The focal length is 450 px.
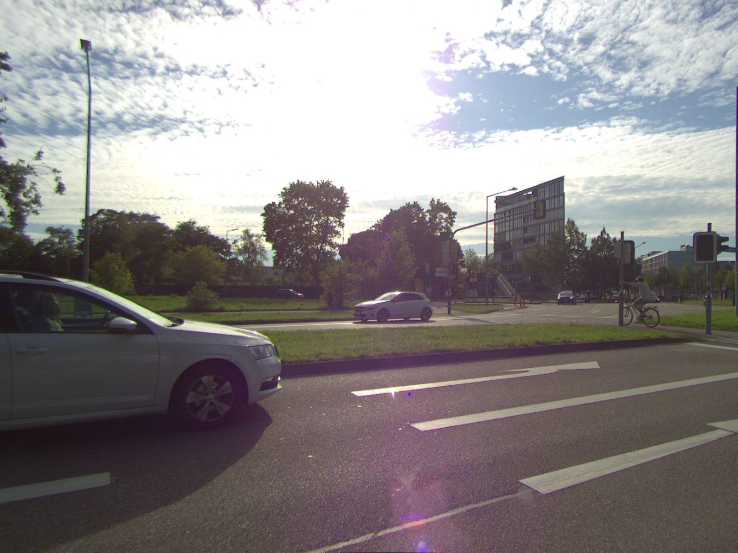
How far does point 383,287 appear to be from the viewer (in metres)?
36.2

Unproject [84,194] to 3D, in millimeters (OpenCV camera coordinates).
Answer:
(-11713, -3269, 19352)

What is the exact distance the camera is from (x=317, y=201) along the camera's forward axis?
259 ft

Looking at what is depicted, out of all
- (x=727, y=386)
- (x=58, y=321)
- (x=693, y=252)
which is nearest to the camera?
(x=58, y=321)

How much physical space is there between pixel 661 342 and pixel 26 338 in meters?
12.5

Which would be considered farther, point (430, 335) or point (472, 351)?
point (430, 335)

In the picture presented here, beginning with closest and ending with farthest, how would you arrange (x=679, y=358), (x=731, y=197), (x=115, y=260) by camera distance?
1. (x=679, y=358)
2. (x=731, y=197)
3. (x=115, y=260)

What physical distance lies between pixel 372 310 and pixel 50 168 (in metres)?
15.3

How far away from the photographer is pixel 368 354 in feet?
25.9

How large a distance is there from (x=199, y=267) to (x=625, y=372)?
75901mm

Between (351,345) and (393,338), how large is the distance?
4.21 ft

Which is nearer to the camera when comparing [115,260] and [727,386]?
[727,386]

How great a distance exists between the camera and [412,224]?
72.6m

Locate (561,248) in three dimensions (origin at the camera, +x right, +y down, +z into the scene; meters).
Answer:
(31.12, -4.45, 71.96)

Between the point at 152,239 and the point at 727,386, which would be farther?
the point at 152,239

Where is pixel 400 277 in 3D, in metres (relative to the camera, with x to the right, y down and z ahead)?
(2.69, 0.10, 38.41)

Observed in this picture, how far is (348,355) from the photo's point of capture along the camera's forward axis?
25.4ft

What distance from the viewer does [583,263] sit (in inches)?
2817

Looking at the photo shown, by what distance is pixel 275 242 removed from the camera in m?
78.4

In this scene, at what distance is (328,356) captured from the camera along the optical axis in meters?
7.69

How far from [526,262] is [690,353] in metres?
60.5

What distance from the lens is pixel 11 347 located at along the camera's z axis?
12.5 ft

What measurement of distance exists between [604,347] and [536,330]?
6.58ft
